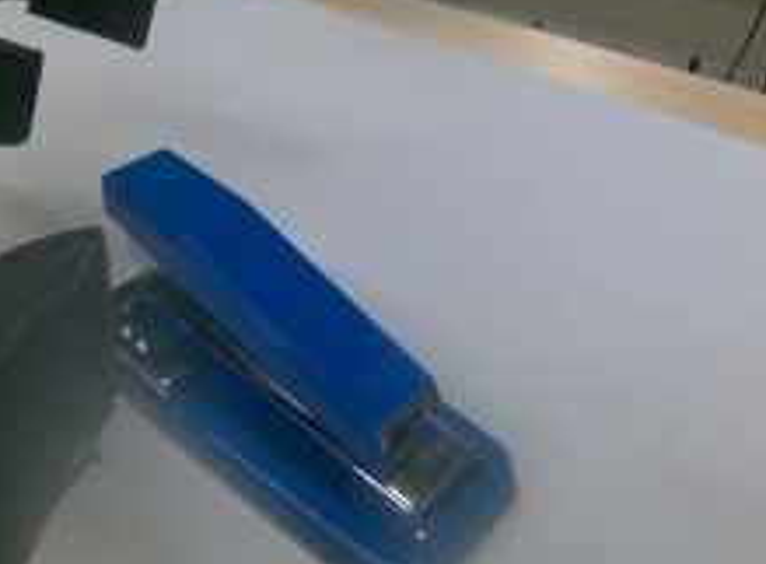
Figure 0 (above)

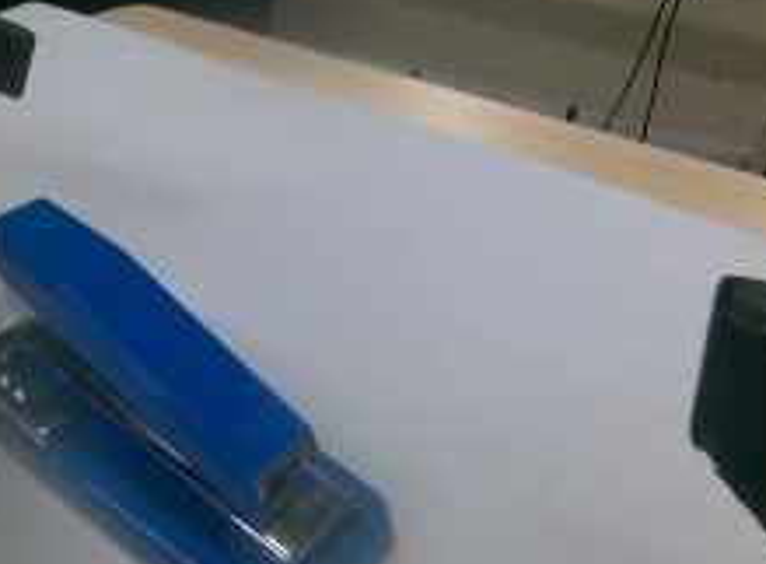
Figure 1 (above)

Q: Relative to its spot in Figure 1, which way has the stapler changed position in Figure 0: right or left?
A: Right
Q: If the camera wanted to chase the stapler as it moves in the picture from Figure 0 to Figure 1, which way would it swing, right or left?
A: Left
